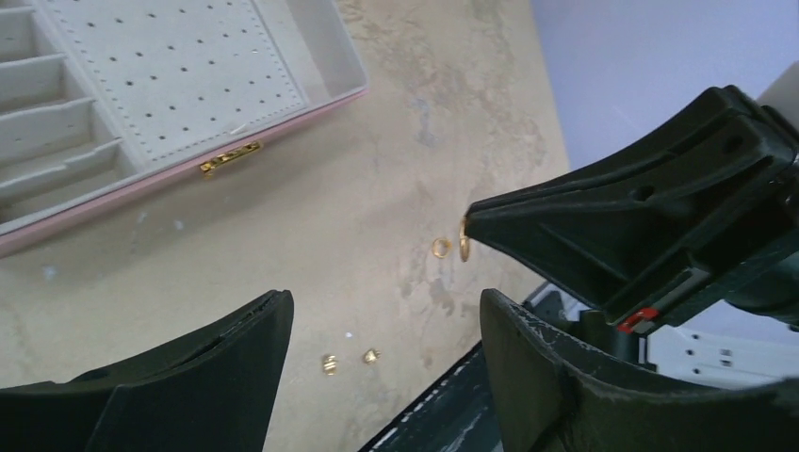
Tell me how far the end effector's fingertips are from the pink quilted box seen at x=154, y=87.
Answer:
It measures 0.161 metres.
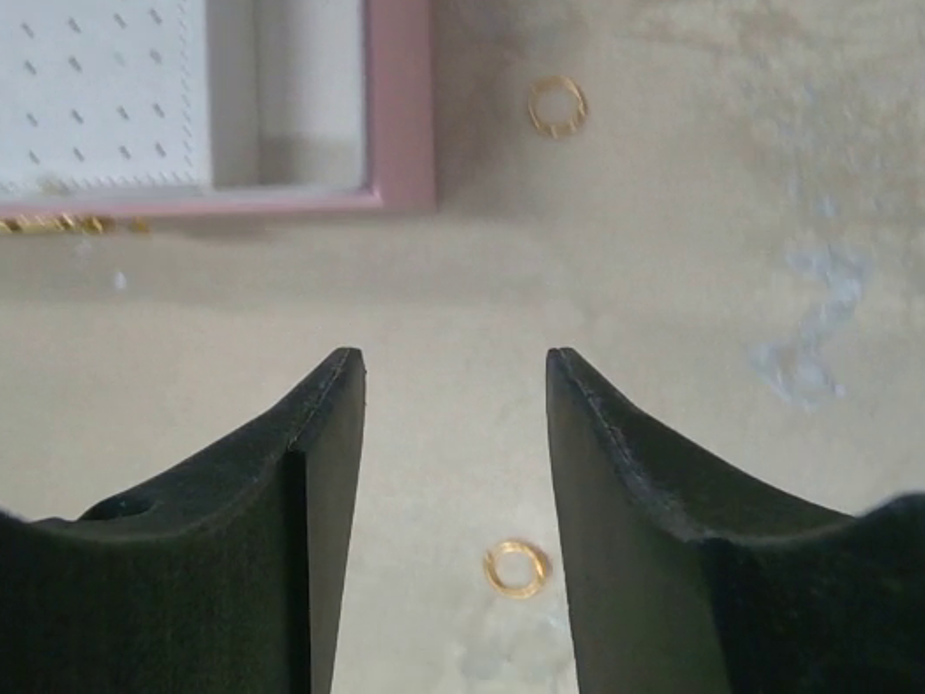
Tell me how far the end effector's fingertips are from the pink quilted box seen at x=35, y=36.
Answer:
It measures 0.185 metres.
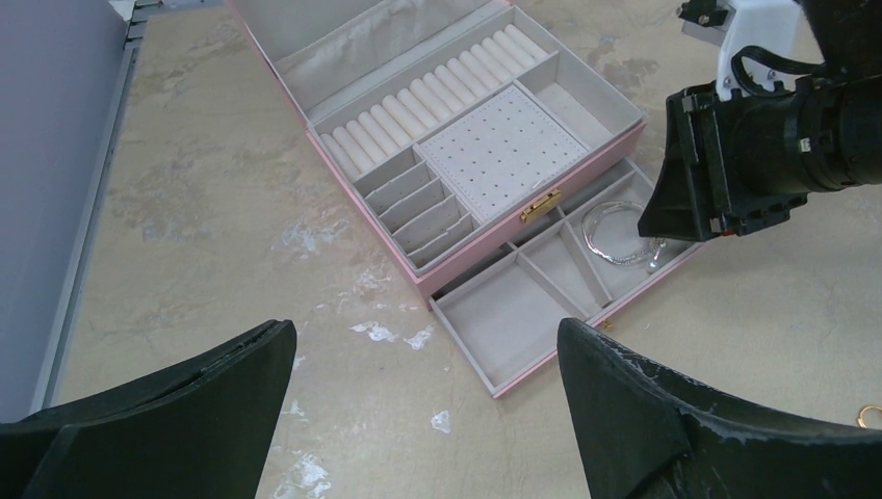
Tell me how far the end effector's fingertips are from the drawer seen at x=543, y=281.
Answer:
It measures 0.242 metres.
